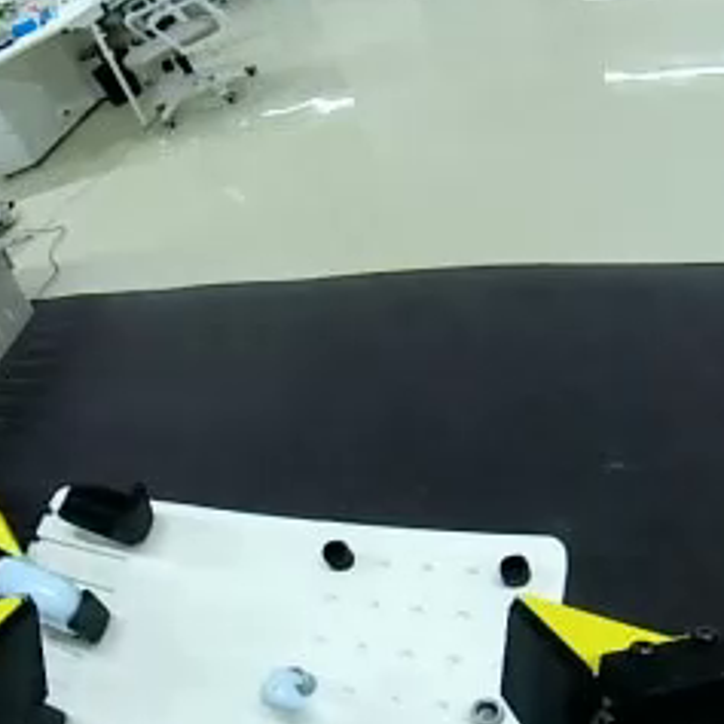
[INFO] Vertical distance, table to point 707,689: 7 inches
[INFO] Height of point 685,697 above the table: 7 inches
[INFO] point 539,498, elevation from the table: 0 inches
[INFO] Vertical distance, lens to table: 10 inches
